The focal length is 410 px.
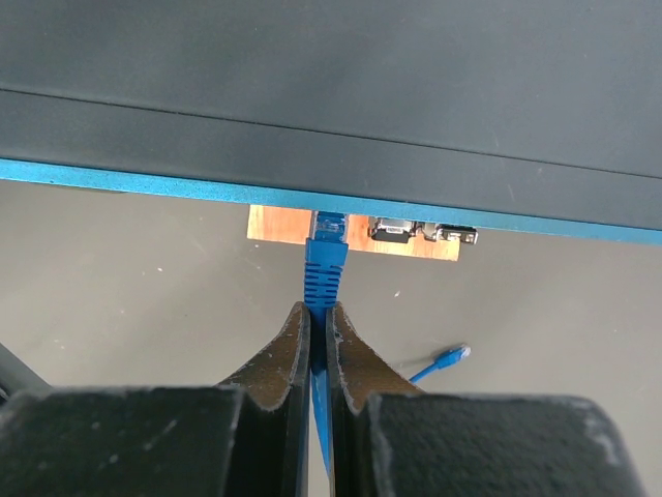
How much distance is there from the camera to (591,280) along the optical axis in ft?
1.58

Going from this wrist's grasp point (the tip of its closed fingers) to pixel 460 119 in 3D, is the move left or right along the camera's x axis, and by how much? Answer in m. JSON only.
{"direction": "right", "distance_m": 0.039}

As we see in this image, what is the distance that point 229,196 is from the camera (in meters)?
0.10

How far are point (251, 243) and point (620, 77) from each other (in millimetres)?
326

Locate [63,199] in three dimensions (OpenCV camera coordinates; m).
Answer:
(-0.240, -0.047, 0.360)

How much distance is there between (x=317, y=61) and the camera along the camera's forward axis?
10.2cm

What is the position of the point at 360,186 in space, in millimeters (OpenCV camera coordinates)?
(8, -17, 108)

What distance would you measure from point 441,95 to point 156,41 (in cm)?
7.3

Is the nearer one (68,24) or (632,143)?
(68,24)

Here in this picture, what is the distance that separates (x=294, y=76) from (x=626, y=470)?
0.324ft

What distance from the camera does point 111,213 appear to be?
36.9cm

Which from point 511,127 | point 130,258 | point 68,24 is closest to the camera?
point 68,24

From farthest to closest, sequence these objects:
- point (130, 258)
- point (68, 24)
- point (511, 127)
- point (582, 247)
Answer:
point (582, 247)
point (130, 258)
point (511, 127)
point (68, 24)

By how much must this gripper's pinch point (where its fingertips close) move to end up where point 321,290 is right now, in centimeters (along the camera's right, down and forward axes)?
(0.1, -0.8, -1.6)

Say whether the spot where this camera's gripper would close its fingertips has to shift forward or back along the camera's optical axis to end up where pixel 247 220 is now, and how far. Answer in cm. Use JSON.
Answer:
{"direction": "forward", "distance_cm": 24.4}

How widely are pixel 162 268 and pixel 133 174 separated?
30.6 cm

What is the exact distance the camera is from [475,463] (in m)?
0.03

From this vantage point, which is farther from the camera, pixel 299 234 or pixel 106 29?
pixel 299 234

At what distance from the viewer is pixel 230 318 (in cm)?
39.8

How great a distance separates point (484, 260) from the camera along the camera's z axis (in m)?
0.45

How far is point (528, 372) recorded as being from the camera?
1.556ft

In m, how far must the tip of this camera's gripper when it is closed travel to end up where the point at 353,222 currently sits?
0.27

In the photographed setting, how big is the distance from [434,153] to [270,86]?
4.7cm

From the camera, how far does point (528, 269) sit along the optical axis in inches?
18.14

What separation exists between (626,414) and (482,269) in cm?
28.9

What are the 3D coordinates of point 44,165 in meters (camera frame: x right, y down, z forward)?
(-0.067, -0.020, 0.095)
